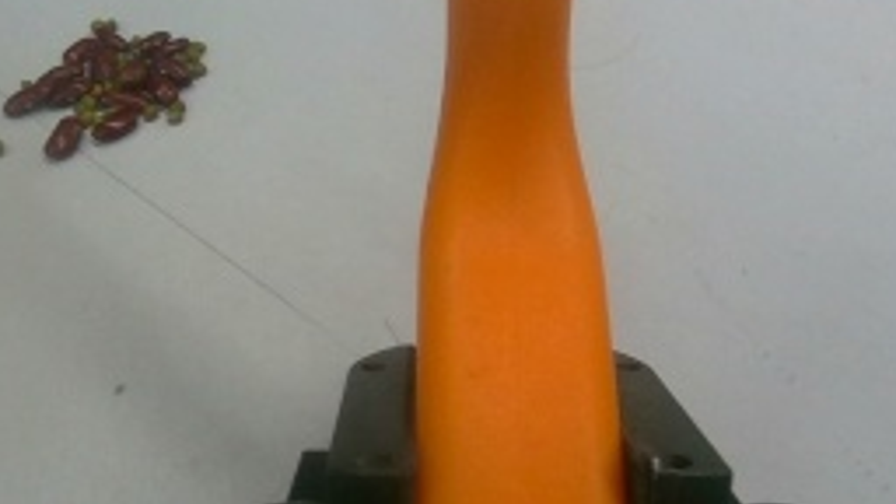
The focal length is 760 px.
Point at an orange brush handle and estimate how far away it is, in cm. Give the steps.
Location: (516, 246)
Opposite edges: (414, 372), (613, 365)
Size in the image = √((613 - 414)² + (372 - 365)²) = 199 px
Real size ≈ 2.4 cm
Distance = focal length × real size / size in the image = 760 × 2.4 / 199 = 9.2 cm
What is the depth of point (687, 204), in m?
0.24
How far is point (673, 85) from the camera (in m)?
0.27
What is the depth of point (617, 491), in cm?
8.2
